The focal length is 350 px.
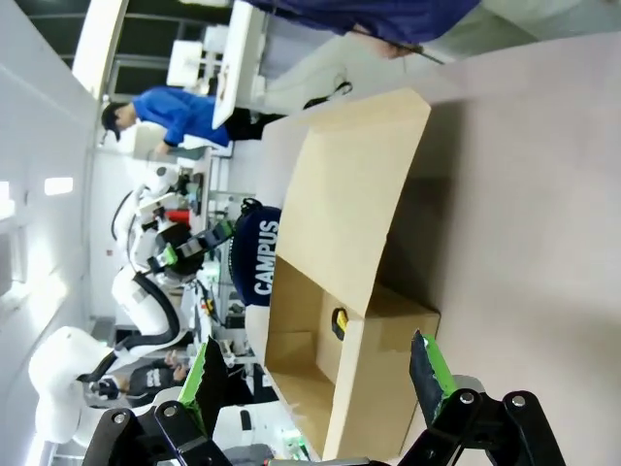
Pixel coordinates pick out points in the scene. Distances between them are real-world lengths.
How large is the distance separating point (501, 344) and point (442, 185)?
0.155 metres

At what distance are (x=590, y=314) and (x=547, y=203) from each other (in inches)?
3.33

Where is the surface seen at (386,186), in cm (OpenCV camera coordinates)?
(6.2, -4.4, 28.1)

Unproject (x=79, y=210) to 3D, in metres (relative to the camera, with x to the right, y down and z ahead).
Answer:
(-3.469, -0.467, 4.483)

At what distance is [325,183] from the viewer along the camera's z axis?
37.5 centimetres

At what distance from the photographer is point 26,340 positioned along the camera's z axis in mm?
2477

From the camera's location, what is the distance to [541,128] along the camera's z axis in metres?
0.215

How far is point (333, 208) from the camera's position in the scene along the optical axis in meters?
0.349

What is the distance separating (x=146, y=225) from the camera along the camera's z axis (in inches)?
22.97

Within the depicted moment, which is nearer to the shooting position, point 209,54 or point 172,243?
point 172,243

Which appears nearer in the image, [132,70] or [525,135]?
[525,135]

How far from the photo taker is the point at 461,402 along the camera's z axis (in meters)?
0.092

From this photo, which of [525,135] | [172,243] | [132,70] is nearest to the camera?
[525,135]

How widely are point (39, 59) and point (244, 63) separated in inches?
97.64

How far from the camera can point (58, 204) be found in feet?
11.609

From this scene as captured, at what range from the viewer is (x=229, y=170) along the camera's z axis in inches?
208.63

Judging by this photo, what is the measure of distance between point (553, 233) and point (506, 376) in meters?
0.116

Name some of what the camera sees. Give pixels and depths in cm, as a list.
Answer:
- box (374,379): 29.2 cm
